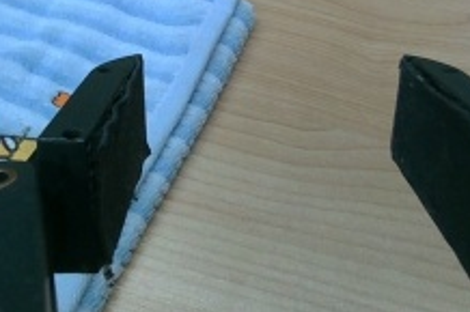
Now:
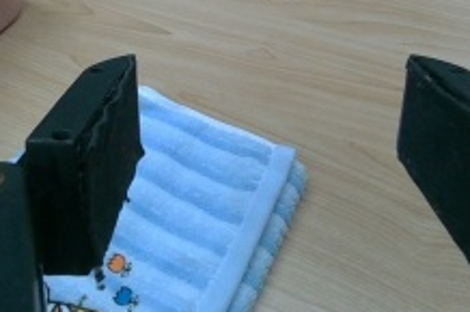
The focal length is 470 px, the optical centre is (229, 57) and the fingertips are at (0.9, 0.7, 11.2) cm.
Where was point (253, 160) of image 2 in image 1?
out of view
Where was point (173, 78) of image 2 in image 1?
out of view
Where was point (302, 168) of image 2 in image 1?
[249, 6]
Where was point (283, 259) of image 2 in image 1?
[233, 87]
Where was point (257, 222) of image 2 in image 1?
[202, 49]
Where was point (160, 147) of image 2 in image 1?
out of view
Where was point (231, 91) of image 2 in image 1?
out of view
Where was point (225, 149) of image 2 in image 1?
out of view
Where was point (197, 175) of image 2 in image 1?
[142, 21]
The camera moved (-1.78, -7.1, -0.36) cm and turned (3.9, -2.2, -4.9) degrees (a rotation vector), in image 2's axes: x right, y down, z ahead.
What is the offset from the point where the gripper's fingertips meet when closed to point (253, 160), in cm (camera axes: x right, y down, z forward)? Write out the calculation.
Same point in image 1: out of view, so can't triangulate
Depth ≈ 25.6 cm
Right of the camera = (x − centre x) × depth ÷ focal length = (253 − 229) × 25.6 ÷ 470 = 1.3 cm
Down from the camera = (y − centre y) × depth ÷ focal length = (160 − 57) × 25.6 ÷ 470 = 5.6 cm
Offset = (right, down, depth) − fingertips = (1.3, 5.6, 25.6) − (0.9, 0.7, 11.2) = (0.4, 4.9, 14.4) cm
Would the fingertips close on that exact spot? no
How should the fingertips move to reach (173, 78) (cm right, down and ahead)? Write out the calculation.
Same point in image 1: out of view, so can't triangulate
Depth ≈ 32.8 cm
Right of the camera = (x − centre x) × depth ÷ focal length = (173 − 229) × 32.8 ÷ 470 = -3.9 cm
Down from the camera = (y − centre y) × depth ÷ focal length = (78 − 57) × 32.8 ÷ 470 = 1.5 cm
Offset = (right, down, depth) − fingertips = (-3.9, 1.5, 32.8) − (0.9, 0.7, 11.2) = (-4.8, 0.8, 21.6) cm
Would the fingertips close on that exact spot? no
